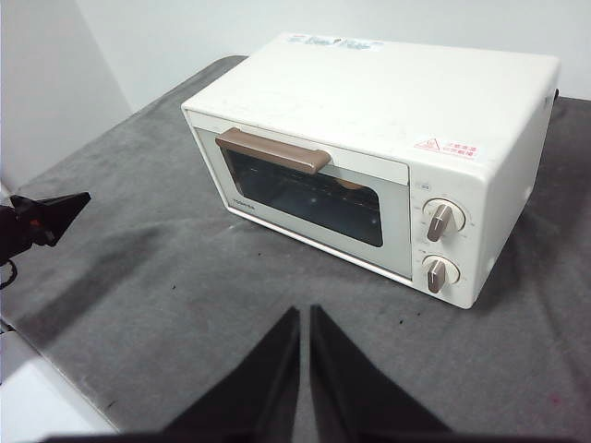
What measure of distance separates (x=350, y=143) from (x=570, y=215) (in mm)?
337

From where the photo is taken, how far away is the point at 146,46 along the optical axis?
1320mm

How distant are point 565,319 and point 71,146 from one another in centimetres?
162.0

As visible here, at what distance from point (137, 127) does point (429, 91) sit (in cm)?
71.1

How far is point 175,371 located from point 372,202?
29.1 centimetres

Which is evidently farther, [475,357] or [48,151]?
[48,151]

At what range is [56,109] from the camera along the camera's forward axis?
145.4cm

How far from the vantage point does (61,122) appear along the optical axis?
1480mm

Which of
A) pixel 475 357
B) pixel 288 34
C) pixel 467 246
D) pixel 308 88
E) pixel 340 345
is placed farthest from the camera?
pixel 288 34

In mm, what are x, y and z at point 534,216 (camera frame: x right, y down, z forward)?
(297, -5, 538)

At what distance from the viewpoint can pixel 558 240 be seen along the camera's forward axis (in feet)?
1.66

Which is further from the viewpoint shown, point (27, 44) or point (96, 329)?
point (27, 44)

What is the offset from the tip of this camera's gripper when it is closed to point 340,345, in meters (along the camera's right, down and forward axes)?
(0.008, -0.001, -0.027)

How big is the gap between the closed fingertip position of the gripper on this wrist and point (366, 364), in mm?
39

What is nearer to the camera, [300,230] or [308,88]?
[308,88]

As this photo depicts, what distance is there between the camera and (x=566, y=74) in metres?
0.69

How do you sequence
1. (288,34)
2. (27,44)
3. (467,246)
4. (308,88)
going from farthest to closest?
(27,44)
(288,34)
(308,88)
(467,246)

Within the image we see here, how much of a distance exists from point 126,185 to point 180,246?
8.91 inches

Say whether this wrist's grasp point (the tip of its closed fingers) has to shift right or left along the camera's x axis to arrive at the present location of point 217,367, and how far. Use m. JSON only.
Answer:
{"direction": "left", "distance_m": 0.097}

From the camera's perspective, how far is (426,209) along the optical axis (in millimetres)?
369

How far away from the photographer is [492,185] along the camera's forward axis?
0.33m

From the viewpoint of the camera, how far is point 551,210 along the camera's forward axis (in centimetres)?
53.9

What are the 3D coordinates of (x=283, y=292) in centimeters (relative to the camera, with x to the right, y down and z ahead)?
(-2.5, 9.1, 52.6)

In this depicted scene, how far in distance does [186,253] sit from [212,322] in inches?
5.36

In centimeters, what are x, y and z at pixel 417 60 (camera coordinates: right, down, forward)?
(12.5, -17.5, 45.6)

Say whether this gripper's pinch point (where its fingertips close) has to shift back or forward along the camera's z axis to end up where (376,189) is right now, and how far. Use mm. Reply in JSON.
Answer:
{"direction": "forward", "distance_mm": 272}

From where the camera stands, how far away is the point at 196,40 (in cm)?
115.9
